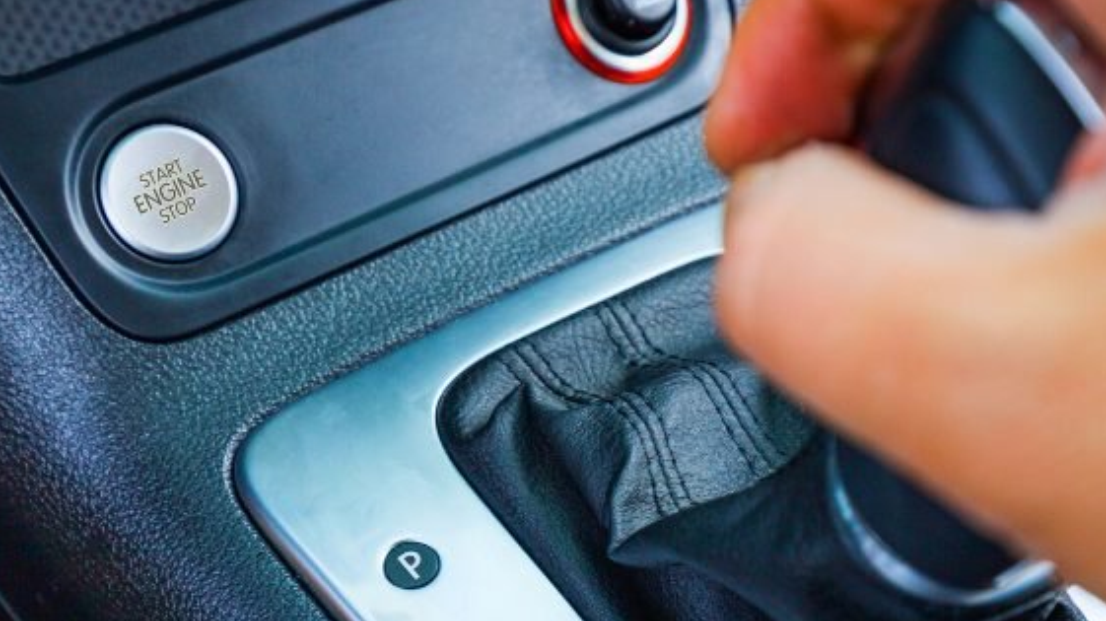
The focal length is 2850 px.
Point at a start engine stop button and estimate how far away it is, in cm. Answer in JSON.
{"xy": [168, 192], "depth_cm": 67.4}
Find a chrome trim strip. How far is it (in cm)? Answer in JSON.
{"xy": [503, 602], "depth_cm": 64.5}
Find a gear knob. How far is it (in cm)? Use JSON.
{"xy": [998, 162], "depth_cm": 44.3}
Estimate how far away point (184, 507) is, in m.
0.650
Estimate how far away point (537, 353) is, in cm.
68.5
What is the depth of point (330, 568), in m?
0.644
